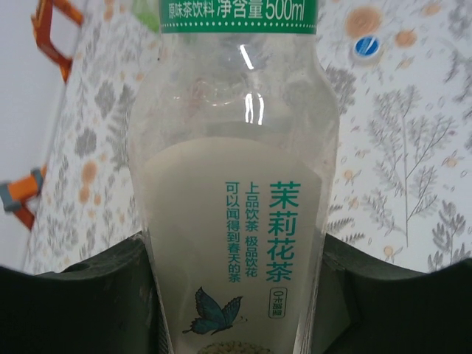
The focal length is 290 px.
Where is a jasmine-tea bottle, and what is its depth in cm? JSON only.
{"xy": [234, 119], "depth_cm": 6.9}
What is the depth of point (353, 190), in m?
0.319
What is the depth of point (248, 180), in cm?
7.1
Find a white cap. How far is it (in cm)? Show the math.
Position in the image: (366, 51)
Endpoints: (351, 50), (381, 50)
Size in pixels = 381 - 351 = 30 px
True size ≈ 3.3 cm
Distance from the camera = focal length × true size / size in pixels = 290 × 3.3 / 30 = 31.9 cm
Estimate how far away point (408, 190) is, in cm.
29.6
